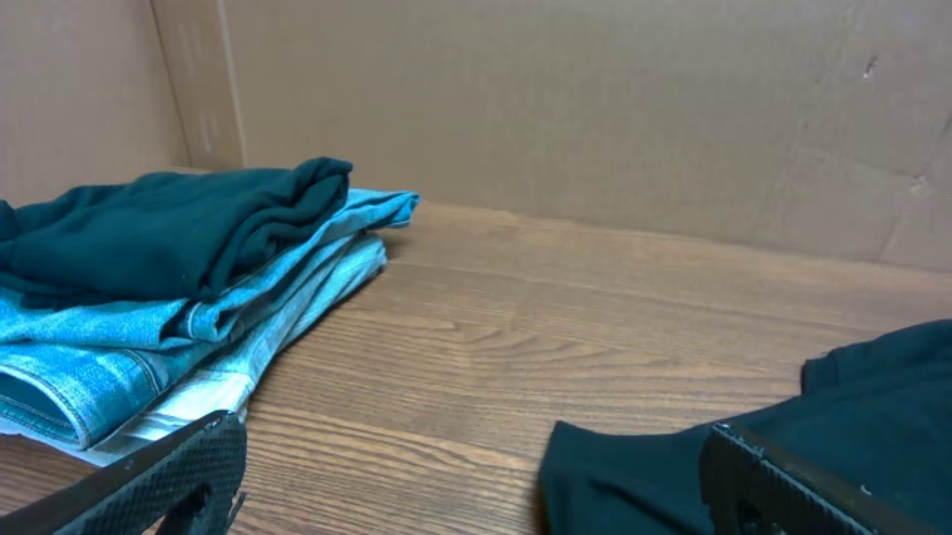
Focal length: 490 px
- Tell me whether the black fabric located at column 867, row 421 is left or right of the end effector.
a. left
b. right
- b. right
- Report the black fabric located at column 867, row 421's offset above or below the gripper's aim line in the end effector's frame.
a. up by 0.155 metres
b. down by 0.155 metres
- b. down by 0.155 metres
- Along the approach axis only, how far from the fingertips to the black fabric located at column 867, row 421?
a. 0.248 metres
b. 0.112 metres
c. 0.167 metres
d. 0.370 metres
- c. 0.167 metres
